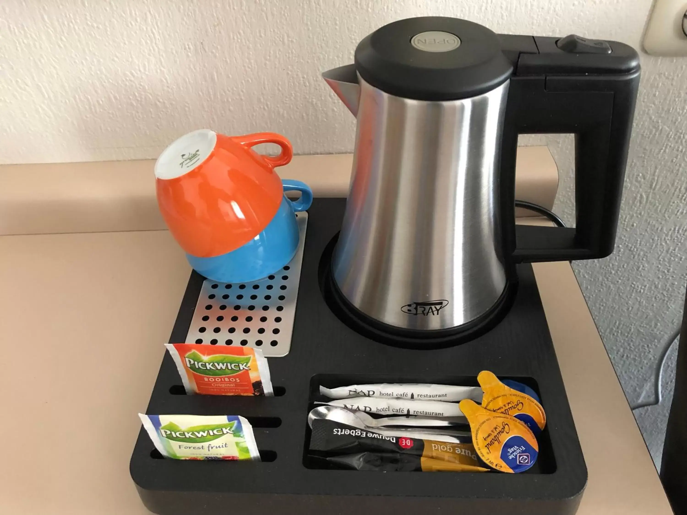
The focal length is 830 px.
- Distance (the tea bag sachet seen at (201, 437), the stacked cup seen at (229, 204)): 14 centimetres.
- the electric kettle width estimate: 19 centimetres.
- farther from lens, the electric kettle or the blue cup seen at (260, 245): The blue cup.
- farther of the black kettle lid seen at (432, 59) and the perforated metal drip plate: The perforated metal drip plate.
